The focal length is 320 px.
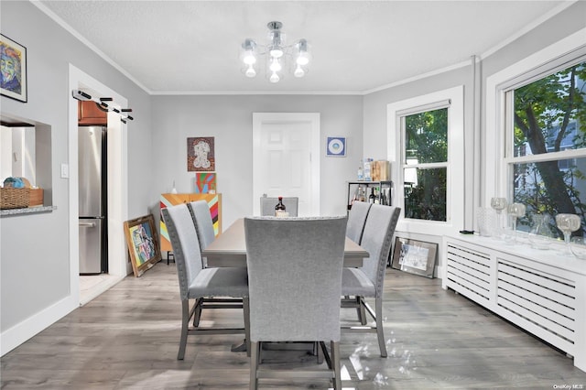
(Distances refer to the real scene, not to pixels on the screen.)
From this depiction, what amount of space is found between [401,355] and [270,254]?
129 centimetres

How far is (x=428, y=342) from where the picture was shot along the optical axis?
2.21 m

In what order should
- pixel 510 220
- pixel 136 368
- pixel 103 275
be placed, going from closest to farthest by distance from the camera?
pixel 136 368 < pixel 510 220 < pixel 103 275

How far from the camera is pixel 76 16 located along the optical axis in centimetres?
257

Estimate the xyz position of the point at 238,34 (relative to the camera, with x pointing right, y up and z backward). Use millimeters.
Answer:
(-493, 1453, -2859)

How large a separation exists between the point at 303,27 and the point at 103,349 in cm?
291

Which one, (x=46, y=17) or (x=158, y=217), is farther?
(x=158, y=217)

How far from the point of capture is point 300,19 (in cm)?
261

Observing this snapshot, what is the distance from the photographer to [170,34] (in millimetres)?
2854

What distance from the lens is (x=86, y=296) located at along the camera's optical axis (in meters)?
3.04

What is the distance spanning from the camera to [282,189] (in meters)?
4.65

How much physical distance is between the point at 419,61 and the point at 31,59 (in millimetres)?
3602

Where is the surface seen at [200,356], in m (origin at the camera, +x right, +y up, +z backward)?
(-0.59, -1.03, -2.02)

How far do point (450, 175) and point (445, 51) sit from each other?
1394 millimetres

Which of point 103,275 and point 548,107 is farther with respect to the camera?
point 103,275

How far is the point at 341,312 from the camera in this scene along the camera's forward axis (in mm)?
2736

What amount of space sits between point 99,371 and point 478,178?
12.3 ft

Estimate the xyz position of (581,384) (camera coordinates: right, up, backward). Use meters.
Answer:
(1.58, -1.04, -1.73)

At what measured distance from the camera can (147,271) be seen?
4.05 m

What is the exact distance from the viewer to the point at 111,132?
3760 millimetres

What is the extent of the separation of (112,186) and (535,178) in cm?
443

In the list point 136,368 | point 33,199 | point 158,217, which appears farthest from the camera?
point 158,217

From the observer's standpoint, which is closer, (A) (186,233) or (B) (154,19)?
(A) (186,233)
